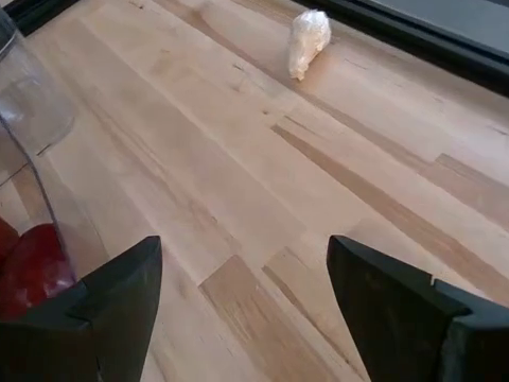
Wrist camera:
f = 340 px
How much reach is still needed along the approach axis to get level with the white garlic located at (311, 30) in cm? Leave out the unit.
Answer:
24.5
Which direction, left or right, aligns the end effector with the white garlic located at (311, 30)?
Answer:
right
